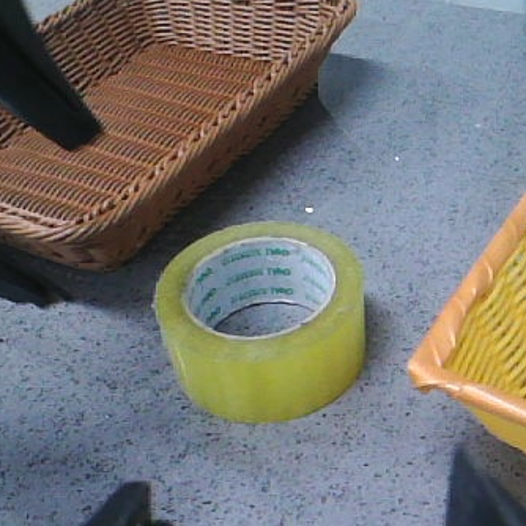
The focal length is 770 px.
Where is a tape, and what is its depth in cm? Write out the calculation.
Location: (281, 374)
Endpoints: (160, 325), (363, 319)
Size in the image = √((363 - 160)² + (325 - 319)²) = 203 px
True size ≈ 10.4 cm
Depth = focal length × true size / size in the image = 770 × 10.4 / 203 = 39.4 cm
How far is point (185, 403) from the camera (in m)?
0.418
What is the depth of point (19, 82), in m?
0.314
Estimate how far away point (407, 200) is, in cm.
52.8
